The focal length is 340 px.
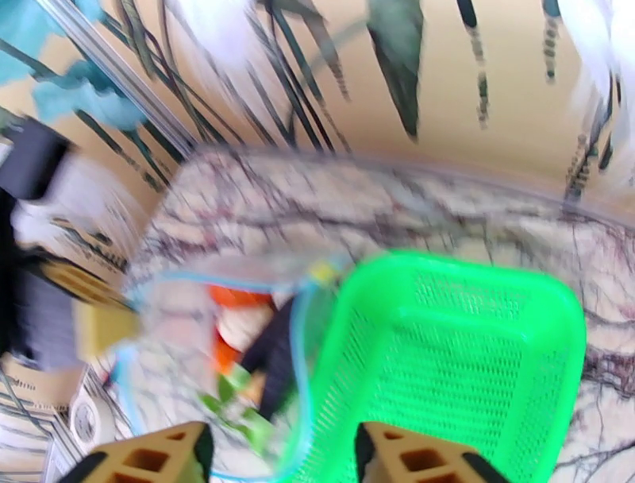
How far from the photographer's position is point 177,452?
6.9 cm

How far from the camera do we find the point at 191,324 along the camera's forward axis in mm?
498

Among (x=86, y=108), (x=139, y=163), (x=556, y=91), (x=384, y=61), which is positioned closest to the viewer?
(x=556, y=91)

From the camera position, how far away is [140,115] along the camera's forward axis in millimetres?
583

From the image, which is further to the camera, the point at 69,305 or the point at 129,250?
the point at 129,250

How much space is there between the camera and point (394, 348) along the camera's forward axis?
36.5cm

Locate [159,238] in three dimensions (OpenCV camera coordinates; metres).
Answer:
(-0.259, -0.015, 0.598)

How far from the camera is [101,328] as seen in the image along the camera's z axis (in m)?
0.148

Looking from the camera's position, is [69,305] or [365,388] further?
[365,388]

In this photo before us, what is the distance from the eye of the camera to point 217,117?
1.873ft

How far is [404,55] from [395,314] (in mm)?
303

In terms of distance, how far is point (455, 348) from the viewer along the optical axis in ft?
1.101

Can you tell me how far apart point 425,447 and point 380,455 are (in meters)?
0.012

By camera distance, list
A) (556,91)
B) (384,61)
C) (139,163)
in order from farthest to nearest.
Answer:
(139,163)
(384,61)
(556,91)

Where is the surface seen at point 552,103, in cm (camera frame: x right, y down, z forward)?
(29.3, -16.3, 26.0)

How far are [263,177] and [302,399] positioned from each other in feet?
1.195

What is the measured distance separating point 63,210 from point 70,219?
0.024m

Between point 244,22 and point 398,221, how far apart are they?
0.329 metres

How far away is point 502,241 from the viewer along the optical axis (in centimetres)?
35.1

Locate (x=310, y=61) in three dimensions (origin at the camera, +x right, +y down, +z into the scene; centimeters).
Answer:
(1.9, -24.0, 38.5)

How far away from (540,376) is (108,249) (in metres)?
0.731

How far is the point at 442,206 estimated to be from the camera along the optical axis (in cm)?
39.9

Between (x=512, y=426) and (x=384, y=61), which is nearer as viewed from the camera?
(x=512, y=426)
